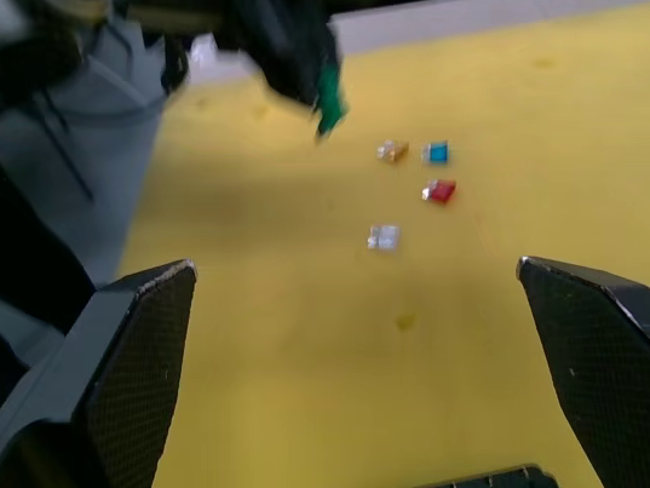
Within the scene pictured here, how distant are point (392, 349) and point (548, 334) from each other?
17.2 centimetres

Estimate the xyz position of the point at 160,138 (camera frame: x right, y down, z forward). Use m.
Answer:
(-0.149, -0.095, 0.426)

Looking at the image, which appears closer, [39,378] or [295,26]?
[39,378]

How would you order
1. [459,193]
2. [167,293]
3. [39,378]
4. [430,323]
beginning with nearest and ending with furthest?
[39,378] < [167,293] < [430,323] < [459,193]

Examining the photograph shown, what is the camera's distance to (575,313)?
84mm

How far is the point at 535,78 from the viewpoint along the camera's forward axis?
0.416m

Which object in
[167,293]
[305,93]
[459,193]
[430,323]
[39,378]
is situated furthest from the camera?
[459,193]

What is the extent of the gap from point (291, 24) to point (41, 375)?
151 mm

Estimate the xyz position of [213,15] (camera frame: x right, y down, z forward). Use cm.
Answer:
(-4.6, -9.5, 19.4)

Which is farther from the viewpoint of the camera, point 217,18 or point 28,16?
point 28,16

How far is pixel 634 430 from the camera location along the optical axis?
6.9cm

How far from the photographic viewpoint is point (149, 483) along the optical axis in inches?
2.97

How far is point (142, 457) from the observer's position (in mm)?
72

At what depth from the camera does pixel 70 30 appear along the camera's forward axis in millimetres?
305

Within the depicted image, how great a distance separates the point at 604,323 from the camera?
0.075 metres

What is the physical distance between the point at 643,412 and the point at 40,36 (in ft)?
1.190

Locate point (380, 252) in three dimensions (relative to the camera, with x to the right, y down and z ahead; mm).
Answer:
(35, 6, 308)

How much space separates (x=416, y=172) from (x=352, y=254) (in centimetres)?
8.9

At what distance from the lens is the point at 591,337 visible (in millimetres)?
79

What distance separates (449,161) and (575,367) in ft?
0.947

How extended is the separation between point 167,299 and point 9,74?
12.50 inches

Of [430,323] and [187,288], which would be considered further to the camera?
[430,323]

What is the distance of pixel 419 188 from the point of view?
0.342 meters
